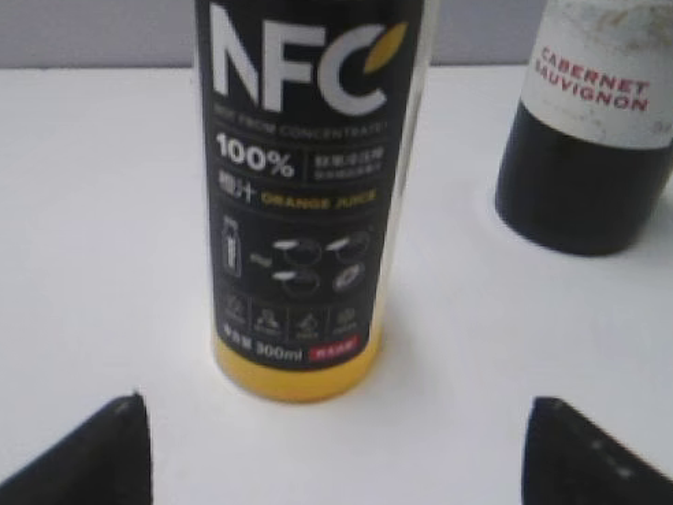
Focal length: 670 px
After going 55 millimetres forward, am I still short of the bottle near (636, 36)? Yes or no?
yes
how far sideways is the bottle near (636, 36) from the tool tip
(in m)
Looks like 0.089 metres to the right.
